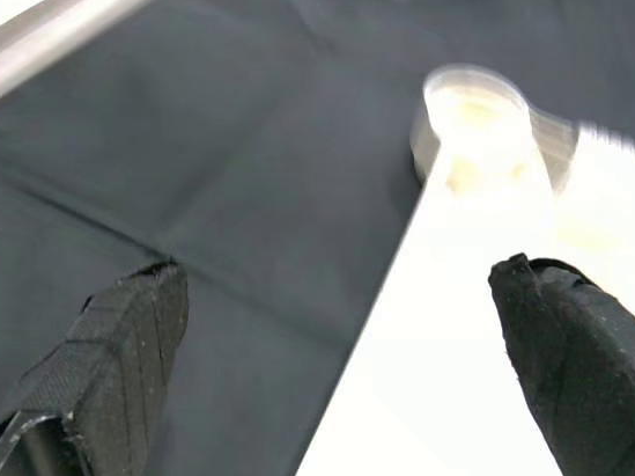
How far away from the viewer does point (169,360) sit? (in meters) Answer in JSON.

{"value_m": 0.092}

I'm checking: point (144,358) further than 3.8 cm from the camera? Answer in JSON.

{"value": true}

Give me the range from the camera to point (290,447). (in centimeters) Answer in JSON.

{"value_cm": 18.4}

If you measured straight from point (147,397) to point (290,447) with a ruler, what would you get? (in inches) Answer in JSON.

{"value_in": 4.8}

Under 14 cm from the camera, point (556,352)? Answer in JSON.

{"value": true}

